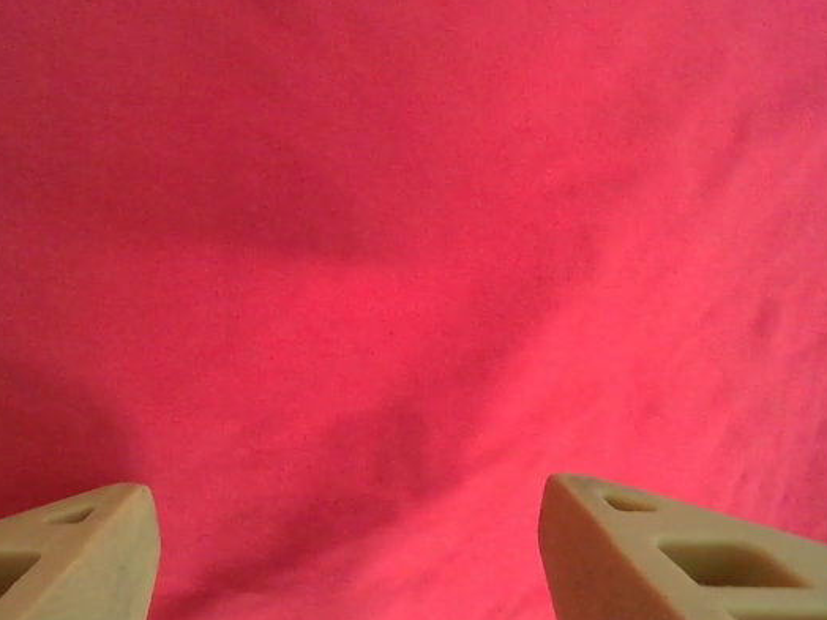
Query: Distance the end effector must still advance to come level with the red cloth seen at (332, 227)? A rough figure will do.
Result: Roughly 0.04 m.
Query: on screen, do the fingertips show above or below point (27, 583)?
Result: Above.
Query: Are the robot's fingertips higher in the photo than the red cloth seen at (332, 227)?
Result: No.
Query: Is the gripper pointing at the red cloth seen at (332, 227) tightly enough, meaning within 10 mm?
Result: No.
